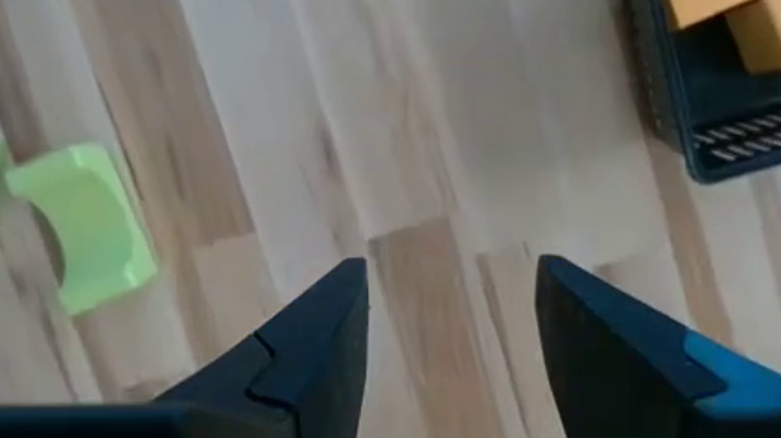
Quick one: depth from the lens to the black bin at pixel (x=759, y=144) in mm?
235 mm
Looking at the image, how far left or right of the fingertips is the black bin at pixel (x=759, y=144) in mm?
130 mm to the right
